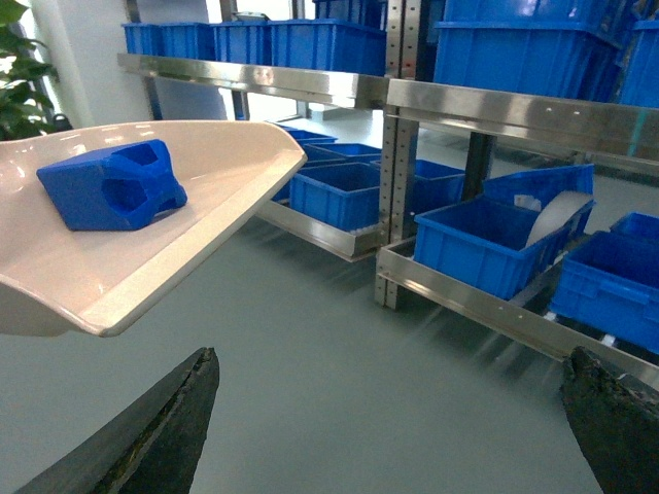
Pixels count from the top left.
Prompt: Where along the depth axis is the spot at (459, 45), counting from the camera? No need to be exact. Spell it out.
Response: One hundred five centimetres.

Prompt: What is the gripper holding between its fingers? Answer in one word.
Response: Nothing

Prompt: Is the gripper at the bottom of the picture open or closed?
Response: Wide open

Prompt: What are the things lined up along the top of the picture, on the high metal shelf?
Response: Blue plastic bins

